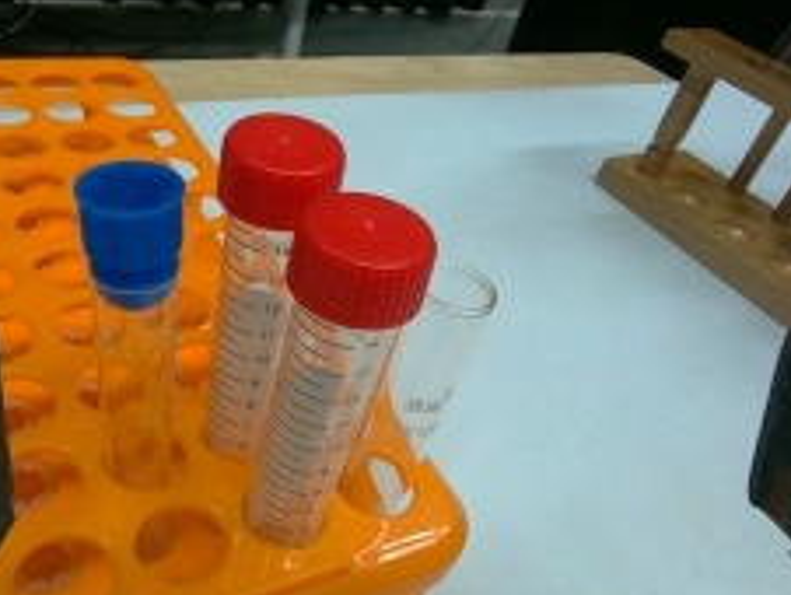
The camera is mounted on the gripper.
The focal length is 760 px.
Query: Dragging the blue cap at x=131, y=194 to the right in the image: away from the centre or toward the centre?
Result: toward the centre
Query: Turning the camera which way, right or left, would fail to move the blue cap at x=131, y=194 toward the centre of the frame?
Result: right
